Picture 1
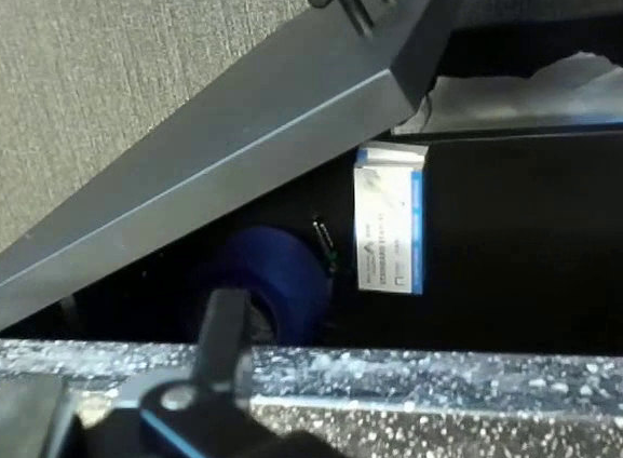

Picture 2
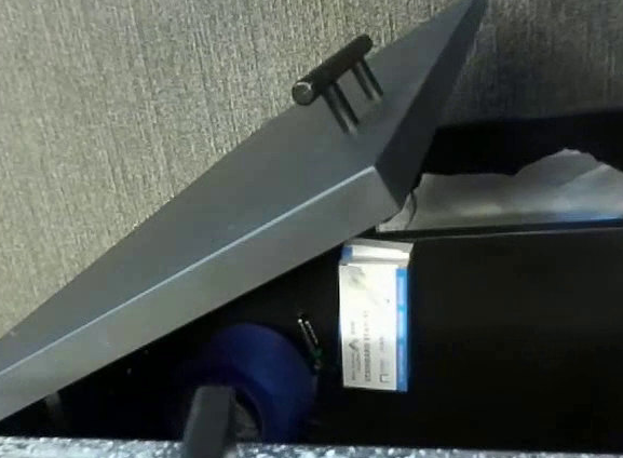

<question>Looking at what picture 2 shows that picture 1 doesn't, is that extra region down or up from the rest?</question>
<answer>Up.</answer>
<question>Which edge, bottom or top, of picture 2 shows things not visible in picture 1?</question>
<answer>Top.</answer>
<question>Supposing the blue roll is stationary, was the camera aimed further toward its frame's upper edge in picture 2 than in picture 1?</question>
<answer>Yes.</answer>
